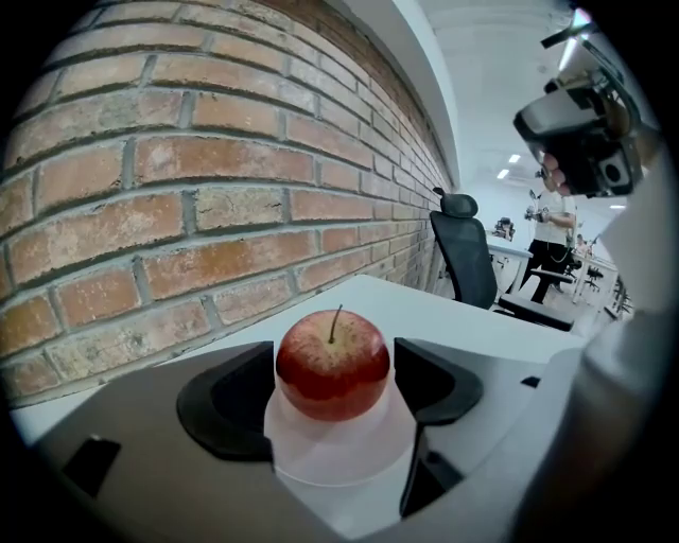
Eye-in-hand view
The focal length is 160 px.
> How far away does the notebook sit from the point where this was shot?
not visible
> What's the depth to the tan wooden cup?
not visible
> Give a pixel on a red apple, and its distance along the optical axis in centimetres.
<331, 365>, 6.6 cm
